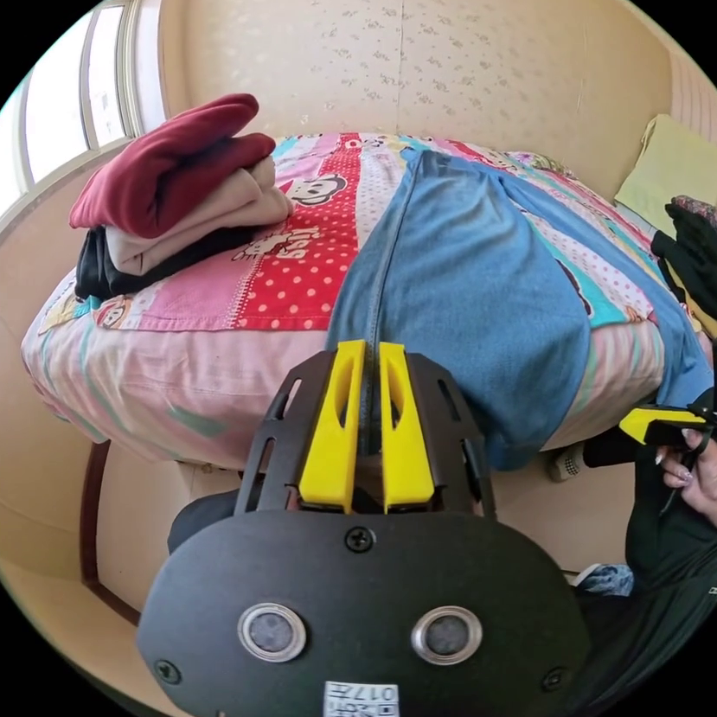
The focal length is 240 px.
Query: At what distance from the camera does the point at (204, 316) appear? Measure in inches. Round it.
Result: Approximately 10 inches.
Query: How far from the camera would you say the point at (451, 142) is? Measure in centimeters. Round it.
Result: The point at (451, 142) sits about 131 centimeters away.
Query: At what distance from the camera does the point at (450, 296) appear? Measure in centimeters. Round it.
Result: Maybe 28 centimeters.
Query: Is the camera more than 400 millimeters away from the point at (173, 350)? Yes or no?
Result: No
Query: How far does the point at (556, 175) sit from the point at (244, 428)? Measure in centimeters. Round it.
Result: Approximately 237 centimeters.
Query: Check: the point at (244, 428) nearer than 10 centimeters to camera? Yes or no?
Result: No
